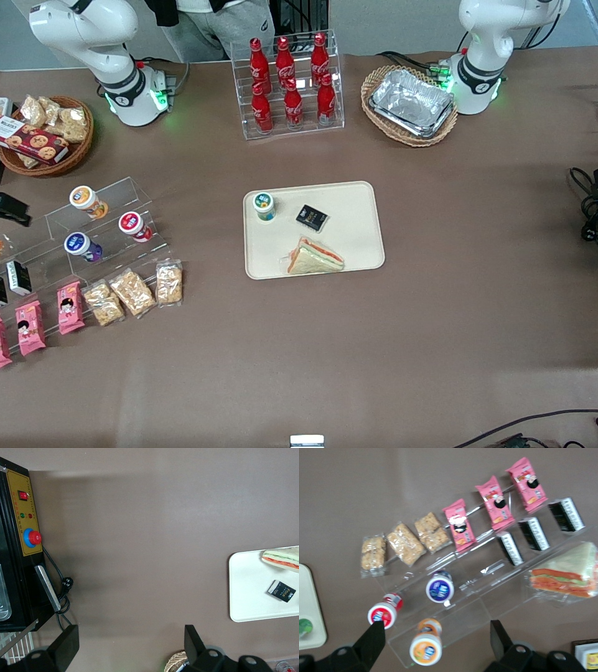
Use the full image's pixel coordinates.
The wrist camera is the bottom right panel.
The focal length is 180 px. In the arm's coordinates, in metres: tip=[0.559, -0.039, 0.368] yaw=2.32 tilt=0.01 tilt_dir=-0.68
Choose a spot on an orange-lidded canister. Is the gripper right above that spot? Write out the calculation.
Orange-lidded canister: at (425, 648)
Going straight down, the gripper lands at: (449, 561)
Gap right in the picture: about -0.041 m
Gap up in the picture: about -0.122 m
Picture right, in the arm's axes = (cos(yaw), sin(yaw)) = (cos(2.32), sin(2.32)) = (-0.681, 0.732)
Picture up, in the arm's axes = (-sin(yaw), cos(yaw)) = (-0.732, -0.681)
Move = gap right * picture right + gap up * picture up = -0.041 * (-0.681, 0.732) + (-0.122) * (-0.732, -0.681) = (0.117, 0.053) m
Target = tip + move = (0.559, -0.039) + (0.117, 0.053) = (0.676, 0.014) m
Distance to move = sqrt(0.117^2 + 0.053^2) = 0.128 m
Lined up (within 0.02 m)? 0.128 >= 0.02, so no
